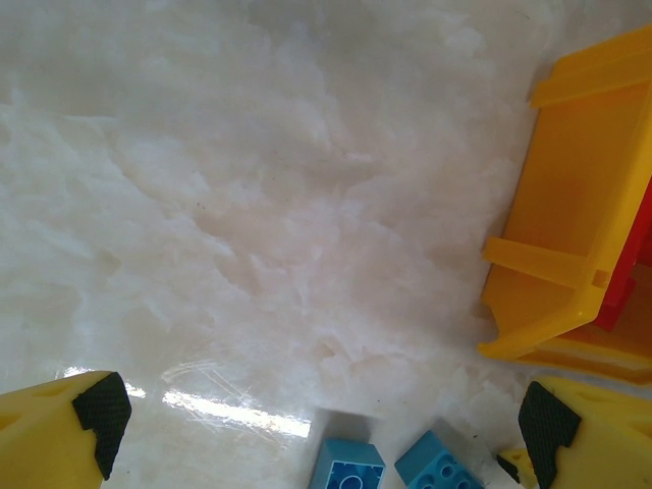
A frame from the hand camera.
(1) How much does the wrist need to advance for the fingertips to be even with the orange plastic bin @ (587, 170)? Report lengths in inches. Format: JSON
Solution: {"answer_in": 4.3}
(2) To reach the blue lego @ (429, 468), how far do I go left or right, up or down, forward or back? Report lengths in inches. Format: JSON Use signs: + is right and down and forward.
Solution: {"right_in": 2.5, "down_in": 5.7, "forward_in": 3.3}
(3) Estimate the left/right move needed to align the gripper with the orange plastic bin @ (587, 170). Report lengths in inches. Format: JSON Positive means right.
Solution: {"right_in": 4.8}
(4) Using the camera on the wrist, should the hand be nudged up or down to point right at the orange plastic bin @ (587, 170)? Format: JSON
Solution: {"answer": "up"}
